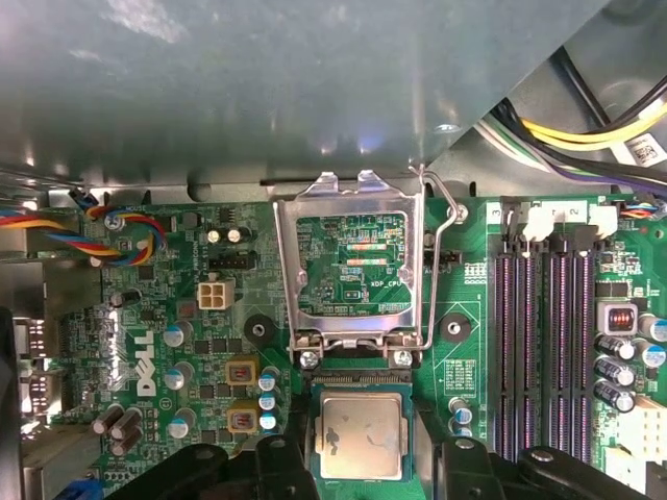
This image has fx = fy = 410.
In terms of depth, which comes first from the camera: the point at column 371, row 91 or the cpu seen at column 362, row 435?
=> the point at column 371, row 91
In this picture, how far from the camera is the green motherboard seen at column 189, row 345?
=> about 16.1 centimetres
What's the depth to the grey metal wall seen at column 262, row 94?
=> about 6.4 centimetres
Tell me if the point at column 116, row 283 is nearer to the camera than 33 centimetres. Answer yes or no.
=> yes
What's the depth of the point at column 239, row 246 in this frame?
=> about 15.7 centimetres
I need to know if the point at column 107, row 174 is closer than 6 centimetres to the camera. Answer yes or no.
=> no
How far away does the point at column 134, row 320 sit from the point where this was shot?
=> about 16.2 centimetres
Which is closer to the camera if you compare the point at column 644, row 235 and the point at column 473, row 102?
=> the point at column 473, row 102
